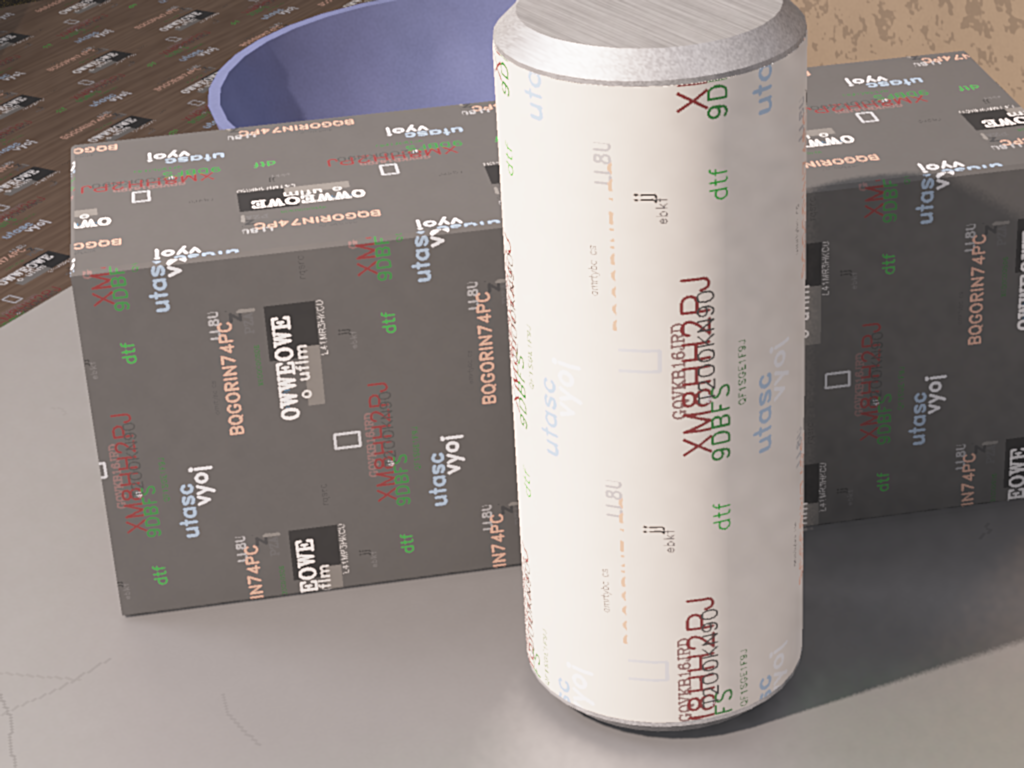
<question>What is the depth value of the box at pixel (380, 338) in cm?</question>
<answer>46.2</answer>
<question>between the can at pixel (657, 347) and the spot at pixel (224, 225) which is further from camera</question>
<answer>spot at pixel (224, 225)</answer>
<question>The spot at pixel (224, 574) and the box at pixel (380, 338): distance in cm?</question>
<answer>6.1</answer>
<question>What is the distance between the camera and the spot at pixel (340, 3) in cm?</question>
<answer>287.1</answer>
<question>I'd like the distance from the camera to the spot at pixel (388, 534). Give it in cm.</question>
<answer>48.3</answer>
<question>Looking at this photo, is the spot at pixel (678, 497) or the spot at pixel (224, 574) farther from where the picture was taken?</question>
<answer>spot at pixel (224, 574)</answer>
